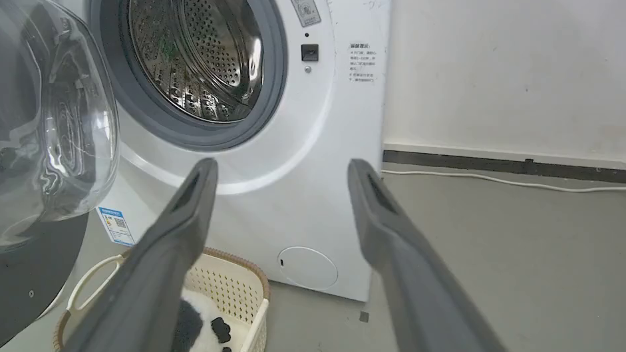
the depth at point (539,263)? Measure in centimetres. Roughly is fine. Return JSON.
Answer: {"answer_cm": 75}
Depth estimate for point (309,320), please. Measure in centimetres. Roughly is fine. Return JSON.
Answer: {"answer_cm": 65}
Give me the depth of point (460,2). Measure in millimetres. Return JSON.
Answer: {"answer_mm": 796}
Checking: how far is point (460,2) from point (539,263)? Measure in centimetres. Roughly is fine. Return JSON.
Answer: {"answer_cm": 61}
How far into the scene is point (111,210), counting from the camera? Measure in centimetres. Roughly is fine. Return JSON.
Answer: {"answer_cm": 69}
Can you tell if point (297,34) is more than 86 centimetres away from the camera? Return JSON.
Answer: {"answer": false}
